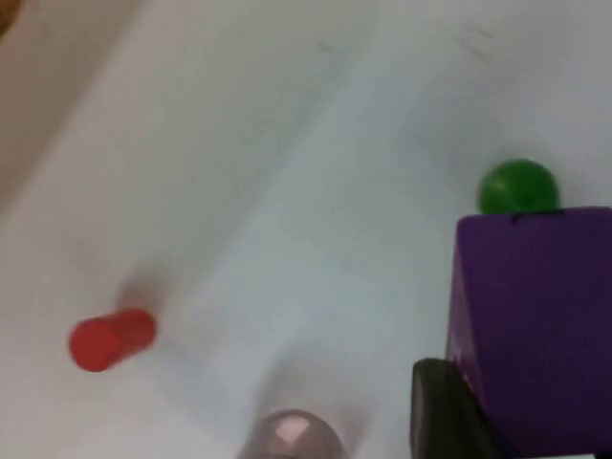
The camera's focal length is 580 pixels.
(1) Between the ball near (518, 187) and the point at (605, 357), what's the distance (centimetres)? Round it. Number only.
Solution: 25
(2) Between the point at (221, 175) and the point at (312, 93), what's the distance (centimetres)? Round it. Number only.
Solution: 8
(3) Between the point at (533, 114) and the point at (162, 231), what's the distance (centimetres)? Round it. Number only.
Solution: 25
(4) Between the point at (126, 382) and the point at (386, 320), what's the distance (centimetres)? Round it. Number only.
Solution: 17
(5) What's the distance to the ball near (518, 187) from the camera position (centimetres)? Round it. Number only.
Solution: 34
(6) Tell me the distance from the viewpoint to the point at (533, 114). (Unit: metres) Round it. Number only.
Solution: 0.37
